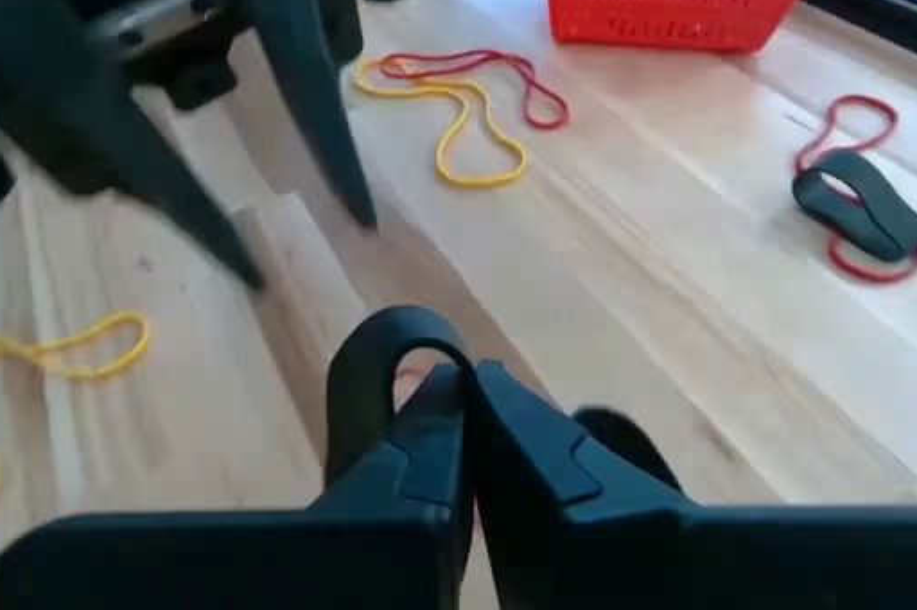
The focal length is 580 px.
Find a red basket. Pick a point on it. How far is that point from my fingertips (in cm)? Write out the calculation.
Where the fingertips would meet: at (473, 386), depth ≈ 10.9 cm
Red basket: at (650, 6), depth ≈ 33.7 cm
Forward = object depth − fingertip depth = 33.7 − 10.9 = 22.8 cm
Right of the fingertips ≈ 12.6 cm
Down from the fingertips ≈ -18.2 cm
Total distance = √(forward² + right² + down²) = √(22.8² + 12.6² + (-18.2)²) = 31.8 cm
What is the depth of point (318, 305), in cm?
25.3
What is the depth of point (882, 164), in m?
0.287
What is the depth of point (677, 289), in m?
0.247
